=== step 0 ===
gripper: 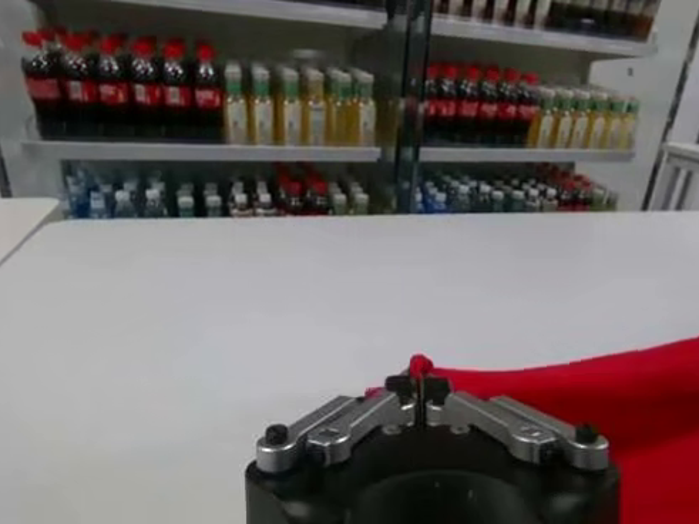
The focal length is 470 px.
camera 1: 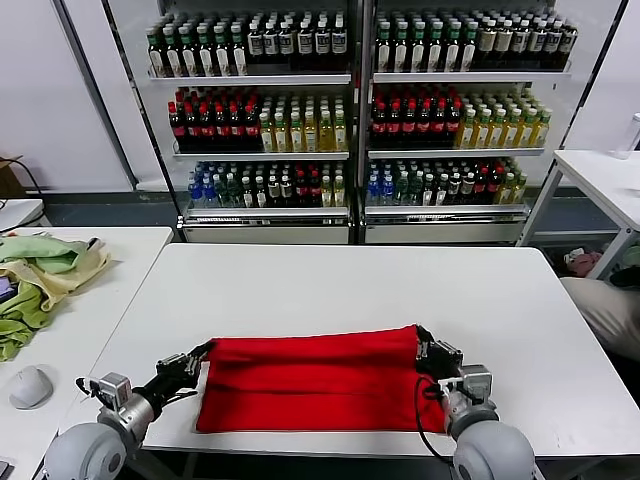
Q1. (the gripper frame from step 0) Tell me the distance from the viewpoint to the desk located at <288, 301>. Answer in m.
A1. 0.40

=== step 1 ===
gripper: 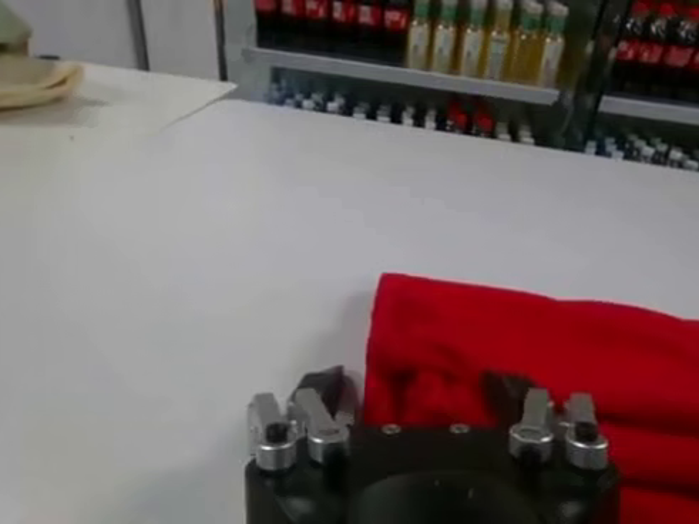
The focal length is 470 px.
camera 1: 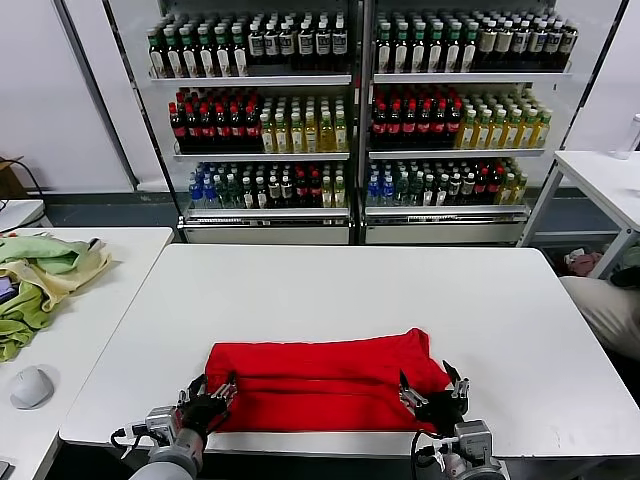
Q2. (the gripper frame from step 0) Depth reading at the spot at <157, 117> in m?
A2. 1.25

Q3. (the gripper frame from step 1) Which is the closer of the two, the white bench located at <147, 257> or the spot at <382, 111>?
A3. white bench located at <147, 257>

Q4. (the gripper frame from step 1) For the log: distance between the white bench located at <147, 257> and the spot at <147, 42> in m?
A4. 2.05

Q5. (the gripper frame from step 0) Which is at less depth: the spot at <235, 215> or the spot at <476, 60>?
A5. spot at <235, 215>

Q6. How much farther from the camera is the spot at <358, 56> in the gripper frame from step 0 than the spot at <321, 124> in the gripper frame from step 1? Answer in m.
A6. 0.97

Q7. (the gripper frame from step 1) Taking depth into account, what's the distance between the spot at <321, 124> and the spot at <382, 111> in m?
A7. 0.95

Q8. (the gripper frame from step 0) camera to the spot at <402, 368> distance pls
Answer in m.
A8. 0.32

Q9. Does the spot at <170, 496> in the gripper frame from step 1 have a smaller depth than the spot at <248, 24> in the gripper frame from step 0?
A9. yes

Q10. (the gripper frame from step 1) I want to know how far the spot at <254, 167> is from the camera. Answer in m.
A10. 0.46

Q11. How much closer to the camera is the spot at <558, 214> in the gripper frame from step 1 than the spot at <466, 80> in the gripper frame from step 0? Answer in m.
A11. 1.00

